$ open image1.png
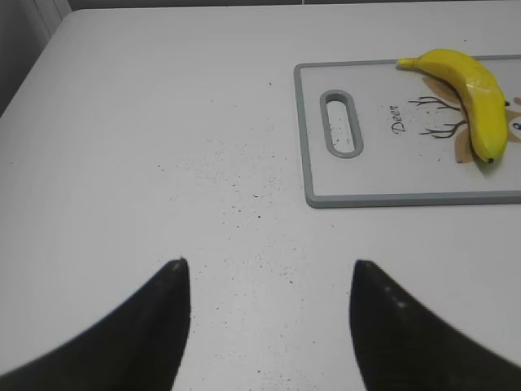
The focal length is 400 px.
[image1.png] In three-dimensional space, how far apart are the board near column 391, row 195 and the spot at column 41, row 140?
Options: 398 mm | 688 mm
398 mm
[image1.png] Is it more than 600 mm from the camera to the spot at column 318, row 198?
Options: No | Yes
No
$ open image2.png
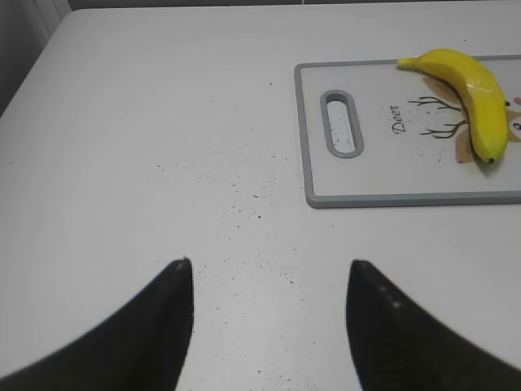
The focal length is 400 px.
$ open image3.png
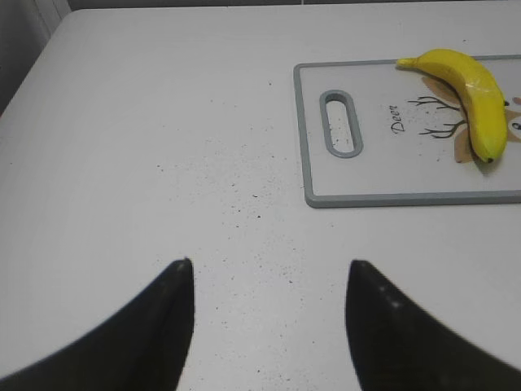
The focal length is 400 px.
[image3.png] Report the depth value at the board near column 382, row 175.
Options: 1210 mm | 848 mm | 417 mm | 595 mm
417 mm
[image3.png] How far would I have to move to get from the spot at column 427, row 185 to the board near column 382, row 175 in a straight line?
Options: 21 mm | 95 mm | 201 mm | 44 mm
44 mm
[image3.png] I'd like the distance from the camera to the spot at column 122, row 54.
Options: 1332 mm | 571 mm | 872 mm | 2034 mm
571 mm
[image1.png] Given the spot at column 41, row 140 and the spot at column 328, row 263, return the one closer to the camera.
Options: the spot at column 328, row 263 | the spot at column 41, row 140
the spot at column 328, row 263
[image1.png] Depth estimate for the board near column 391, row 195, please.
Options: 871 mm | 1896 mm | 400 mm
400 mm
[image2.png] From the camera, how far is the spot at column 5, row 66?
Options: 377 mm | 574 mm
574 mm
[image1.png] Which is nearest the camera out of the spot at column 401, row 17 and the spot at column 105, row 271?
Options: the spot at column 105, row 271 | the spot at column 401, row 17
the spot at column 105, row 271
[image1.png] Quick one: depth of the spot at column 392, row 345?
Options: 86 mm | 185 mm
86 mm
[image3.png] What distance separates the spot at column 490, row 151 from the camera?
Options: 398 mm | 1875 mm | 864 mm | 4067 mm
398 mm
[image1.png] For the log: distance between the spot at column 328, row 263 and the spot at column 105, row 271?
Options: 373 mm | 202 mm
202 mm
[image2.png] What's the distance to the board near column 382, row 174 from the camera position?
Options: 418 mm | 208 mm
418 mm
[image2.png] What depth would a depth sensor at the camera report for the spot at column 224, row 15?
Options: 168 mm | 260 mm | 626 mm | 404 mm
626 mm
